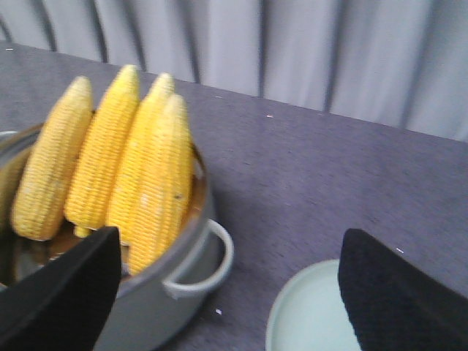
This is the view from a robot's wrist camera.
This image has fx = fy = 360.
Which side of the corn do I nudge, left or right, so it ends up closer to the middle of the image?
left
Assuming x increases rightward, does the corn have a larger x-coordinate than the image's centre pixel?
no
